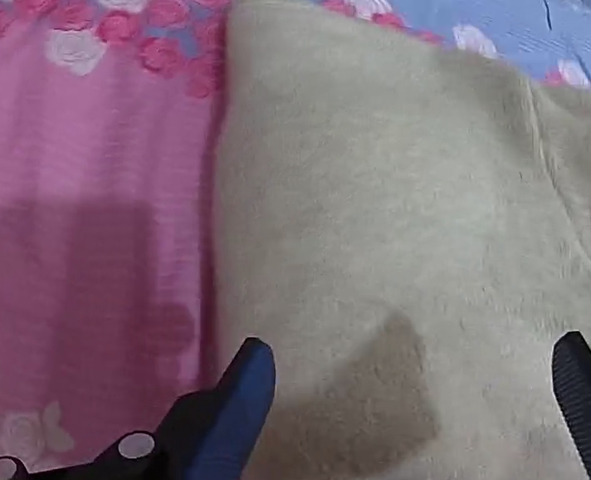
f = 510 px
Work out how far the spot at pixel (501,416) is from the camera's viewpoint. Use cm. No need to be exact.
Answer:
18 centimetres
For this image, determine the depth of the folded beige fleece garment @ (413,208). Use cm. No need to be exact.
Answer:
21 centimetres
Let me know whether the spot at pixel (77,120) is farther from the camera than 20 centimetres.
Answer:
yes
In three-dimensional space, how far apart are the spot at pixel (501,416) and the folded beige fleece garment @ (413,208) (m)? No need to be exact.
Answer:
0.09 metres
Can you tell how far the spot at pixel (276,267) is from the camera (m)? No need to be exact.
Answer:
0.19 metres
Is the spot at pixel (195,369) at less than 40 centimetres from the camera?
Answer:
yes
